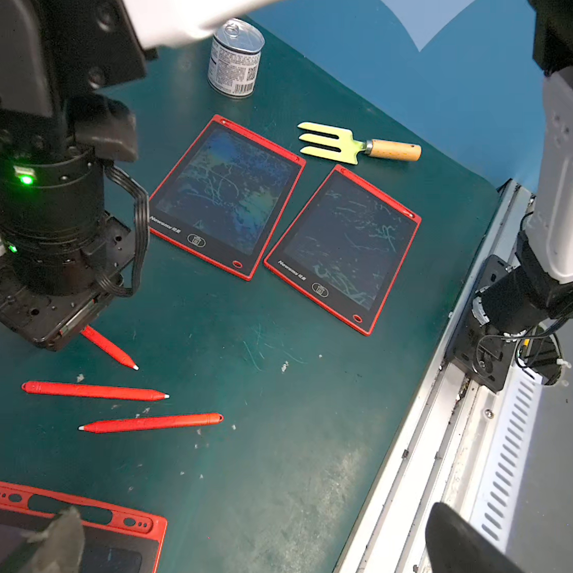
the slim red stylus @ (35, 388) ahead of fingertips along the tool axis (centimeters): 16.4
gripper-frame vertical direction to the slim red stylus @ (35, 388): down
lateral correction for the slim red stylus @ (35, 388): left
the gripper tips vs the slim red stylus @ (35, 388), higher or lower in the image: lower
